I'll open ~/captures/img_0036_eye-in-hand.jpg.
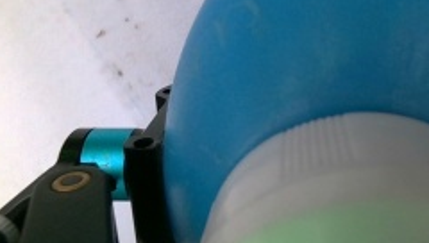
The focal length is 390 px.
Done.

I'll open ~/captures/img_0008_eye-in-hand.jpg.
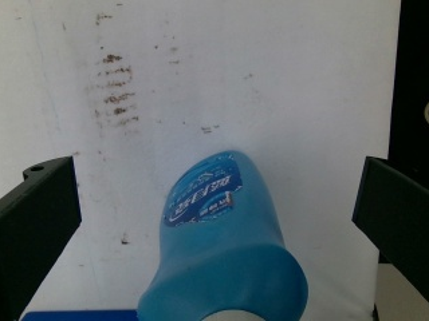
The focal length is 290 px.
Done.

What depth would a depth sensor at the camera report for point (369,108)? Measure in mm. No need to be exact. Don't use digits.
two hundred seventy millimetres
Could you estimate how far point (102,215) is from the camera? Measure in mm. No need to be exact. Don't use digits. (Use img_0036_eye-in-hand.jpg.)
eighty-two millimetres
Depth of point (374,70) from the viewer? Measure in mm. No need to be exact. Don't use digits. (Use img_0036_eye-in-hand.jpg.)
seventy-seven millimetres
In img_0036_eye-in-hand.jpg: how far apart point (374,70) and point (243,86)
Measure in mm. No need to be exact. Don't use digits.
twenty-eight millimetres
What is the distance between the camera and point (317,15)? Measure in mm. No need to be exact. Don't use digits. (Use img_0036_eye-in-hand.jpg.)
seventy-nine millimetres
